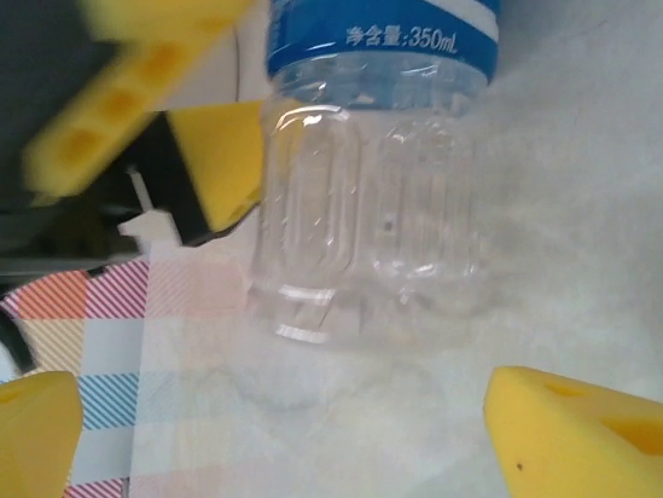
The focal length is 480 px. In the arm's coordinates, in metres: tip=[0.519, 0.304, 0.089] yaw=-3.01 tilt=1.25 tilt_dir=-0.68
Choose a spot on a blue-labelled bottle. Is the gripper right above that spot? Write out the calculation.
Blue-labelled bottle: at (384, 30)
Where the gripper would land: (532, 381)
Offset right in the image ≈ 0.016 m (measured in the arm's xy plane; from this camera angle, the point appears left of the landing spot)
Offset up in the image ≈ 0.079 m
Image right, in the arm's axes = (cos(yaw), sin(yaw)) = (cos(-3.01), sin(-3.01)) = (-0.991, -0.131)
Image up, in the arm's axes = (-sin(yaw), cos(yaw)) = (0.131, -0.991)
Move = offset right × image right + offset up × image up = 0.016 × (-0.991, -0.131) + 0.079 × (0.131, -0.991) = (-0.006, -0.080) m
New position = tip + move = (0.519, 0.304) + (-0.006, -0.080) = (0.513, 0.224) m
Length of the move = √((-0.006)² + (-0.080)²) = 0.080 m
Lined up (within 0.02 m)? 0.080 ≥ 0.02, so no
